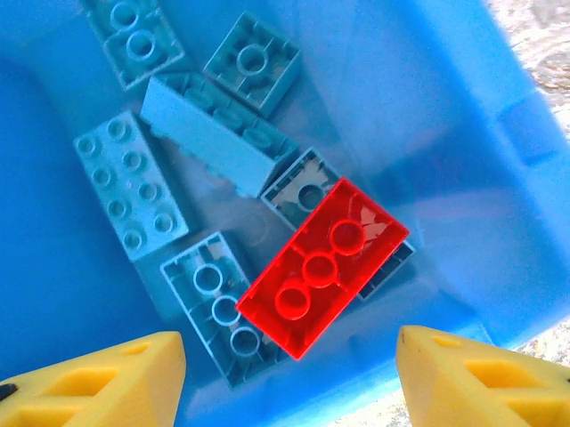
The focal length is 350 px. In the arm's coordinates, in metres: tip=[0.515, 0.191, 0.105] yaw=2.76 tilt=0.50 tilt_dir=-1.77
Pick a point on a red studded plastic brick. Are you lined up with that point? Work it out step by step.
Red studded plastic brick: pixel (349, 236)
Where the gripper would land: (299, 313)
Offset right in the image ≈ 0.019 m
Offset up in the image ≈ 0.029 m
Image right, in the arm's axes = (cos(yaw), sin(yaw)) = (cos(2.76), sin(2.76)) = (-0.928, 0.372)
Image up, in the arm's axes = (-sin(yaw), cos(yaw)) = (-0.372, -0.928)
Move = offset right * image right + offset up * image up = 0.019 * (-0.928, 0.372) + 0.029 * (-0.372, -0.928) = (-0.028, -0.020) m
New position = tip + move = (0.515, 0.191) + (-0.028, -0.020) = (0.487, 0.171) m
Length of the move = sqrt((-0.028)^2 + (-0.020)^2) = 0.034 m
Lined up (within 0.02 m)? 0.034 >= 0.02, so no
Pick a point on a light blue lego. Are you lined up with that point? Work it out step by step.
Light blue lego: pixel (256, 64)
Where the gripper would land: (299, 313)
Offset right in the image ≈ -0.019 m
Offset up in the image ≈ 0.108 m
Image right, in the arm's axes = (cos(yaw), sin(yaw)) = (cos(2.76), sin(2.76)) = (-0.928, 0.372)
Image up, in the arm's axes = (-sin(yaw), cos(yaw)) = (-0.372, -0.928)
Move = offset right * image right + offset up * image up = -0.019 * (-0.928, 0.372) + 0.108 * (-0.372, -0.928) = (-0.023, -0.107) m
New position = tip + move = (0.515, 0.191) + (-0.023, -0.107) = (0.492, 0.084) m
Length of the move = sqrt((-0.023)^2 + (-0.107)^2) = 0.109 m
Lined up (within 0.02 m)? 0.109 >= 0.02, so no
